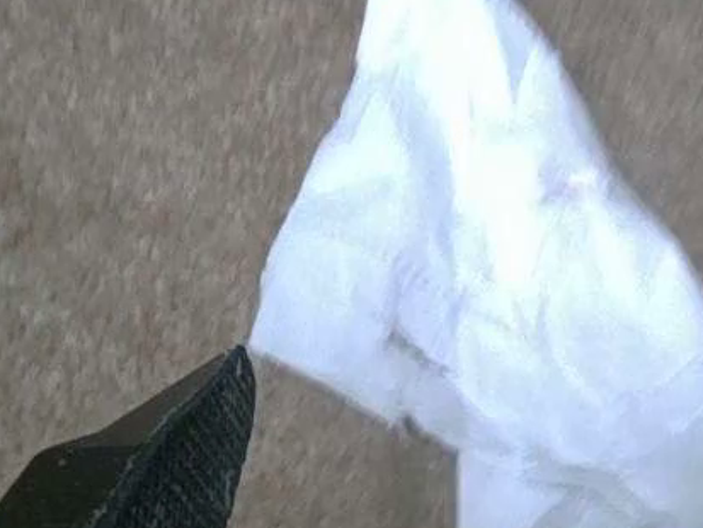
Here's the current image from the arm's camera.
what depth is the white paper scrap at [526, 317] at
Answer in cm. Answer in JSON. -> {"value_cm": 17.4}
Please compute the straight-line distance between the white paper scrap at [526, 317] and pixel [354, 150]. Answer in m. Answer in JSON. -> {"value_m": 0.047}
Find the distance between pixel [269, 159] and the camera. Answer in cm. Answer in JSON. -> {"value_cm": 20.8}
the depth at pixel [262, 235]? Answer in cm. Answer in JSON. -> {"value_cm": 20.0}
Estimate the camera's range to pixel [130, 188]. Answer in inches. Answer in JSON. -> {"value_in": 8.2}
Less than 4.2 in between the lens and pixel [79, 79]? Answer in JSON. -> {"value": false}
